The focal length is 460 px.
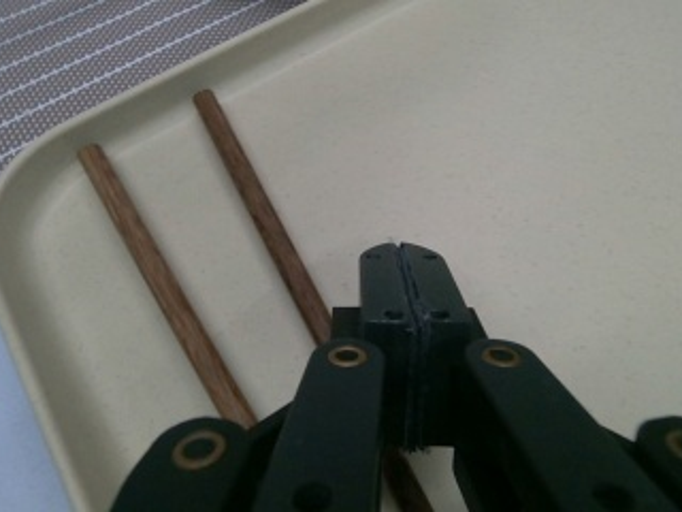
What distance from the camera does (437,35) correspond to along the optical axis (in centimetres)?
15.9

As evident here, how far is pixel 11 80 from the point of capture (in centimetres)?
16.0

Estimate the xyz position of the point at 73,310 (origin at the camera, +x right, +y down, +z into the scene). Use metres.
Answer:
(-0.069, 0.014, 0.120)

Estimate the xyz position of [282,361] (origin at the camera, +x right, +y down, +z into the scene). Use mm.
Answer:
(-14, 26, 113)

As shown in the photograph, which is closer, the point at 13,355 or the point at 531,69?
the point at 13,355

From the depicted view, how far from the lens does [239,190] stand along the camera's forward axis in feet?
0.437

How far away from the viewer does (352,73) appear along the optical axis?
152 millimetres

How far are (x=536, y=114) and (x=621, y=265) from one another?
54mm

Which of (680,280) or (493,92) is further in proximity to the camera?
(493,92)

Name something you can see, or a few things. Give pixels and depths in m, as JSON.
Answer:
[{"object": "cream tray", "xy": [589, 161], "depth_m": 0.134}]

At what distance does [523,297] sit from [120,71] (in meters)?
0.149

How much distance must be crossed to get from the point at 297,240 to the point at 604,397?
0.085 meters

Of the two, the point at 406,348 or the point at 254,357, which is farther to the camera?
the point at 254,357

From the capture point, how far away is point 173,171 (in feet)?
0.451

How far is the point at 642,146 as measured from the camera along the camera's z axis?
136 mm

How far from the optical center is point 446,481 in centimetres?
8.5

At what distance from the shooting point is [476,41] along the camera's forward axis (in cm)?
15.7

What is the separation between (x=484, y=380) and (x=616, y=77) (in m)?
0.132
